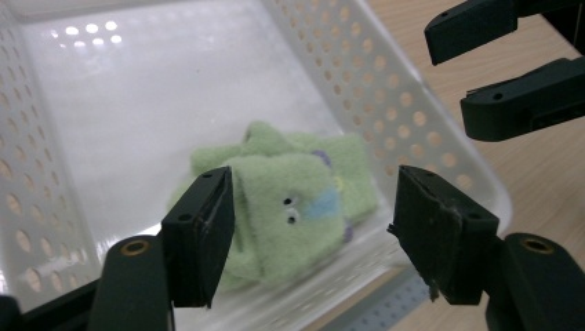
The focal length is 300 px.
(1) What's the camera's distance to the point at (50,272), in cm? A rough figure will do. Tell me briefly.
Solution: The z-distance from the camera to the point at (50,272) is 11 centimetres.
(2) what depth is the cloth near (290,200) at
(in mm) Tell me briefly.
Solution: The range from the camera to the cloth near (290,200) is 154 millimetres.
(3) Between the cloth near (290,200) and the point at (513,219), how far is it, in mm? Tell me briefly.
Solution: The 3D distance between the point at (513,219) and the cloth near (290,200) comes to 217 millimetres.
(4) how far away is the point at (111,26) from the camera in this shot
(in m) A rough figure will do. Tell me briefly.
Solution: From the viewpoint of this photo, the point at (111,26) is 0.23 metres away.
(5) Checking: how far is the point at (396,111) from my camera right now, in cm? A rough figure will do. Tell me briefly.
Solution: Relative to the camera, the point at (396,111) sits at a depth of 20 centimetres.
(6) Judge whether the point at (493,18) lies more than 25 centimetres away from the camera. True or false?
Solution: False
